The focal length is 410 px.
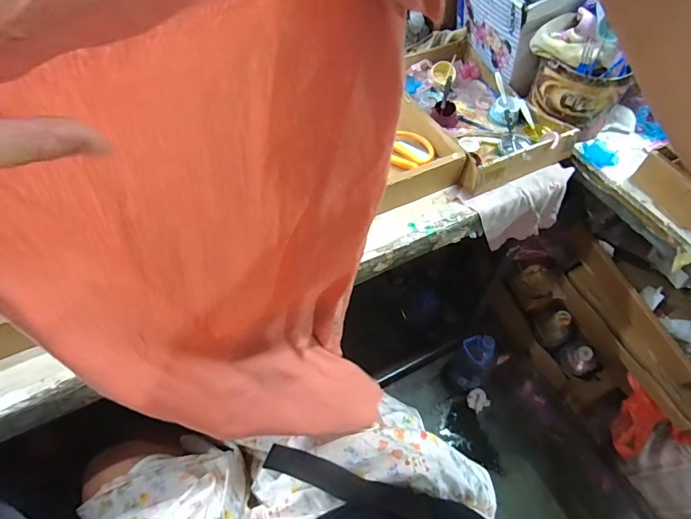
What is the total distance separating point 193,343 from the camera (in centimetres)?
38.9

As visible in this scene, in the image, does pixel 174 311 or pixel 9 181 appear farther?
pixel 174 311

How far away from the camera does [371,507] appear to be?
42.1cm

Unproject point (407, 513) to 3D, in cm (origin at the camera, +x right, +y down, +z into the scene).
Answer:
(6.0, 24.2, 39.3)

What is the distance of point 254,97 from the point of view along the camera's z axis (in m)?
0.280

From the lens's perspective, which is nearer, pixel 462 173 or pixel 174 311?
pixel 174 311

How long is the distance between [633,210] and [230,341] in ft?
1.937

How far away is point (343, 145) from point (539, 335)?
2.771ft

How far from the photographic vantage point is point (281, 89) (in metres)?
0.277

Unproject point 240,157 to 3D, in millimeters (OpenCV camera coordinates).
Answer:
(-77, -75, 308)

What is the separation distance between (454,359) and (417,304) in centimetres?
18.6

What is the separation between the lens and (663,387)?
2.435ft

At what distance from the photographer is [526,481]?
1010 millimetres

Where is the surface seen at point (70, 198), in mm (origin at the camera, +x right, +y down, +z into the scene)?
(-161, -36, 252)

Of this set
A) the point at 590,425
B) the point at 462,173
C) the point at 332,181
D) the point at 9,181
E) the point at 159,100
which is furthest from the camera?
the point at 590,425

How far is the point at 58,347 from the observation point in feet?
0.869

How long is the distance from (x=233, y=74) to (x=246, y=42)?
2.2cm

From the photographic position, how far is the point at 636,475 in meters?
0.945

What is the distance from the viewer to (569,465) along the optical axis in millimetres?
1014

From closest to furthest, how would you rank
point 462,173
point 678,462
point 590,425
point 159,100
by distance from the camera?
point 159,100 → point 462,173 → point 678,462 → point 590,425

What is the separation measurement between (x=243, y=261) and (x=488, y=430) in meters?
0.950

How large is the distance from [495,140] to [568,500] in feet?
2.958

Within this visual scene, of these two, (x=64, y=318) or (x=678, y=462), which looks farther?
(x=678, y=462)
